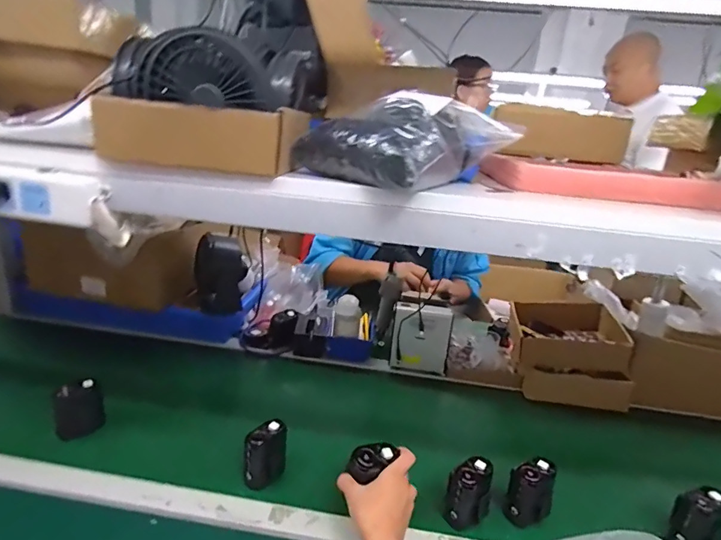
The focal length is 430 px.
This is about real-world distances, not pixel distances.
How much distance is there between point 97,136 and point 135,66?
0.087 m

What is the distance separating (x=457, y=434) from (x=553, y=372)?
240mm

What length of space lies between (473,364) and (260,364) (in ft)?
1.540

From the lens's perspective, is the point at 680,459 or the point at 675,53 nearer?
the point at 680,459

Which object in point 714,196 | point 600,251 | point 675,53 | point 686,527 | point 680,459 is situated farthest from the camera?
point 675,53

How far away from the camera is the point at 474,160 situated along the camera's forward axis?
1.805 ft

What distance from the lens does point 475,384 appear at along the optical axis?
0.950m

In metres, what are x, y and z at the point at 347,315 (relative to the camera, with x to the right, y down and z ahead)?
(-0.030, 0.101, 0.940)

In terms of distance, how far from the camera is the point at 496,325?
3.486ft

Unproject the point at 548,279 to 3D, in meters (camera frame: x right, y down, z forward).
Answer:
(0.822, 0.043, 1.896)

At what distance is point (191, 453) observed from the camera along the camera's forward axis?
783 mm

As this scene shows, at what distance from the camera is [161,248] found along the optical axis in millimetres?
890

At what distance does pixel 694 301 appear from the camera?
1.008m

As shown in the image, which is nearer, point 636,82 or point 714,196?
point 714,196

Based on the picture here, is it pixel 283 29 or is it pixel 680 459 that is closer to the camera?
pixel 283 29

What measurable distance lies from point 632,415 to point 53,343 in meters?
1.256

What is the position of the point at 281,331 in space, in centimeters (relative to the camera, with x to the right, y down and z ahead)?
(-17.8, 13.8, 95.4)

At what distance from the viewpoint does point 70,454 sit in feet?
2.304

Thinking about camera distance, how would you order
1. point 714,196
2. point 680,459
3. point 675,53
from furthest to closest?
point 675,53
point 680,459
point 714,196

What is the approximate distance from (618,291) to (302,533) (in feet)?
2.925

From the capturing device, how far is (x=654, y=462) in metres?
0.845

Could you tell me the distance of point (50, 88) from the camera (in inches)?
26.22

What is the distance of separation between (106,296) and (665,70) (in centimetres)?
209.5
